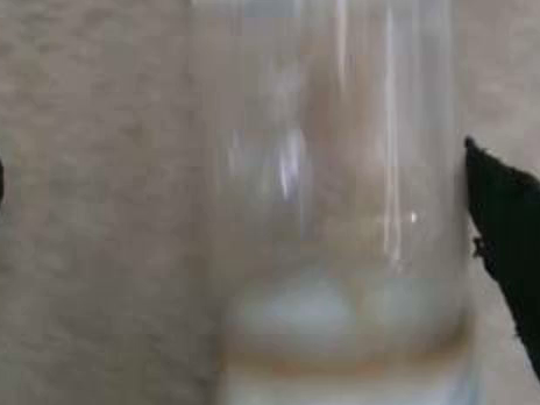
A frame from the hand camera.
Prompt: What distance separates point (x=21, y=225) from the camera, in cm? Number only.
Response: 11.7

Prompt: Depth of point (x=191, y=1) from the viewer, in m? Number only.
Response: 0.132

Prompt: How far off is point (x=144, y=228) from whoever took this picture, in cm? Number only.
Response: 12.6

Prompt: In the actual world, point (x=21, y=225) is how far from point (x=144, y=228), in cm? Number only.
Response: 2.7

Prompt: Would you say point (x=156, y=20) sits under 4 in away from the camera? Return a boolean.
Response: false

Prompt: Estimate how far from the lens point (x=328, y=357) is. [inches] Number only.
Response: 4.6

